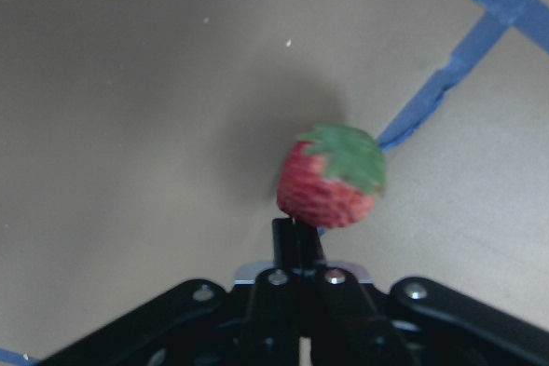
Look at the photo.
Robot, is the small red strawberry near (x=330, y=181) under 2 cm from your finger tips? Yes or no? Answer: No
